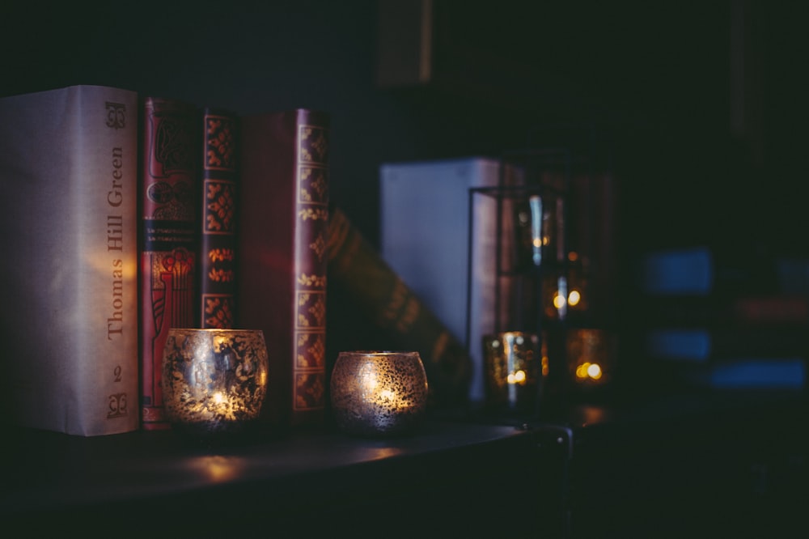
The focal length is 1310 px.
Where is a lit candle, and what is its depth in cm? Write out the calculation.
Pixel: (213, 379)
Edges: (182, 430), (245, 329)
Apparent size = sqrt((245 - 182)**2 + (430 - 329)**2) = 119 px
True size ~ 7.5 cm
Distance from the camera = focal length * true size / apparent size = 1310 * 7.5 / 119 = 82.6 cm
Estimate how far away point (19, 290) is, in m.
0.899
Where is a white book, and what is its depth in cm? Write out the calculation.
Pixel: (445, 244)
Edges: (423, 161), (484, 396)
Apparent size = sqrt((484 - 423)**2 + (396 - 161)**2) = 243 px
True size ~ 22.1 cm
Distance from the camera = focal length * true size / apparent size = 1310 * 22.1 / 243 = 119.1 cm
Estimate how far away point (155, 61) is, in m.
1.072
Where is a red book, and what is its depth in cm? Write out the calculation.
Pixel: (165, 238)
Edges: (155, 427), (172, 99)
Apparent size = sqrt((172 - 155)**2 + (427 - 99)**2) = 328 px
True size ~ 22.6 cm
Distance from the camera = focal length * true size / apparent size = 1310 * 22.6 / 328 = 90.3 cm
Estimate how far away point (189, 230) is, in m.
0.920
